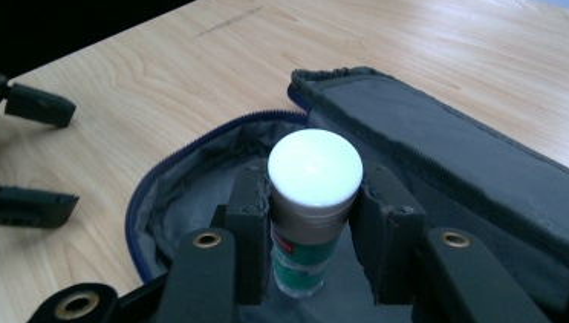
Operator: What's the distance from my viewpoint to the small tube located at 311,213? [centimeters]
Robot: 8.6
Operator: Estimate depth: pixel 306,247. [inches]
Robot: 3.9
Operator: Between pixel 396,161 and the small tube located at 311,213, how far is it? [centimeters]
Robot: 9.7
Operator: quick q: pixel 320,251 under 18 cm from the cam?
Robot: Yes
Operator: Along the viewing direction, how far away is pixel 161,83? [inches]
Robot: 11.4
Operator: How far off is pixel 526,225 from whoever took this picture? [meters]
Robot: 0.131
